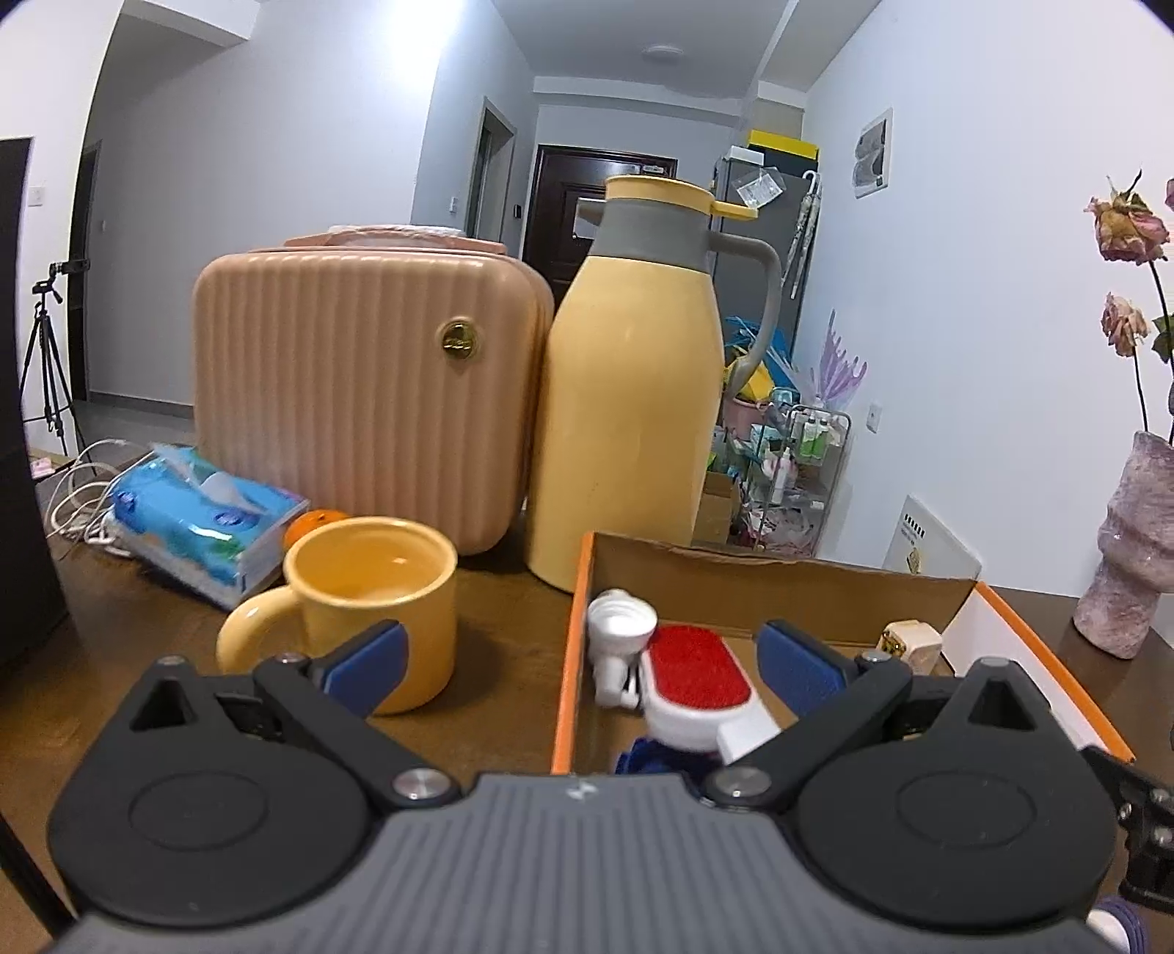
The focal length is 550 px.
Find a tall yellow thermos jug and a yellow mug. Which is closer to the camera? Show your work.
Tall yellow thermos jug: pixel (629, 398), depth ≈ 37.3 cm
Yellow mug: pixel (360, 571), depth ≈ 32.1 cm
Depths: 32.1 < 37.3
Closer: yellow mug
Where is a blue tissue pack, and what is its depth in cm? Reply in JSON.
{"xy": [213, 534], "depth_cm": 30.3}
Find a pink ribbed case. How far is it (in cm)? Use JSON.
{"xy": [332, 392], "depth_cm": 38.2}
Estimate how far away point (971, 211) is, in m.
1.07
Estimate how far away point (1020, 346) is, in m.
0.91
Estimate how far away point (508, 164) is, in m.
3.58
